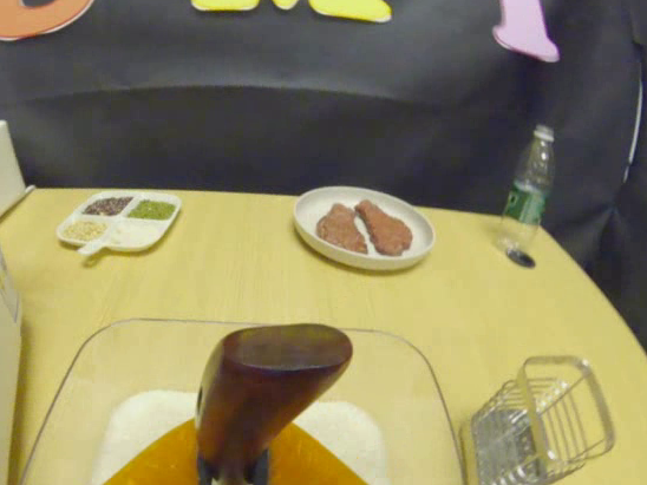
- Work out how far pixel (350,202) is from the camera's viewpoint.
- I'd say 61.6 cm.
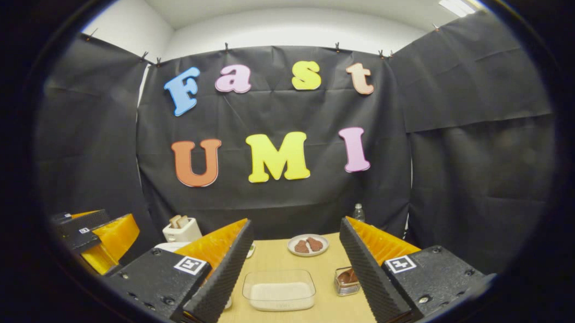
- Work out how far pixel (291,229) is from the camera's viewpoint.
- I'd say 98.4 cm.
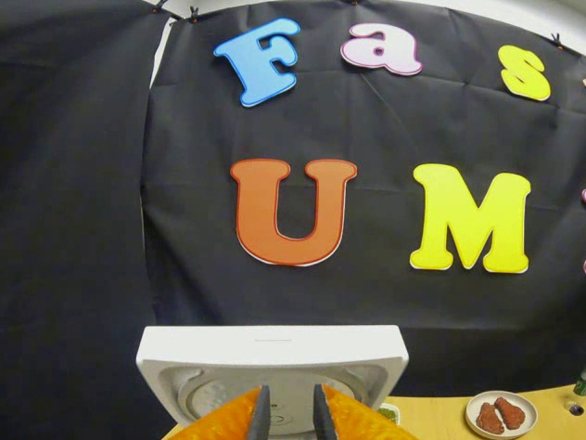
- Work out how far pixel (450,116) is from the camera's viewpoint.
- I'd say 63.9 cm.
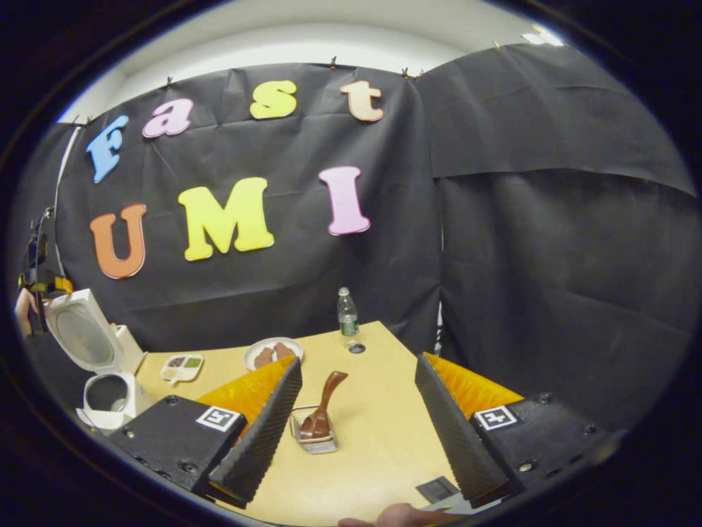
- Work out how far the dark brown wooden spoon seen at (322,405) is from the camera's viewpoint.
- I'd say 37.0 cm.
